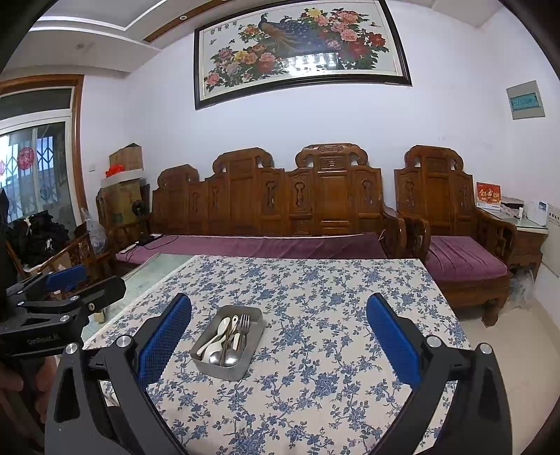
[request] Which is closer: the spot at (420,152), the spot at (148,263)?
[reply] the spot at (148,263)
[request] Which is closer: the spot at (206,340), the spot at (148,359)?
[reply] the spot at (148,359)
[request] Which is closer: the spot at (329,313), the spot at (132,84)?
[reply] the spot at (329,313)
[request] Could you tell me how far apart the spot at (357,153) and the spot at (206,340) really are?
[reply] 1429 millimetres
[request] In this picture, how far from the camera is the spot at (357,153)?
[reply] 1367 millimetres
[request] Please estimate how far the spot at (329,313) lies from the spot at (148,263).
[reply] 952 millimetres
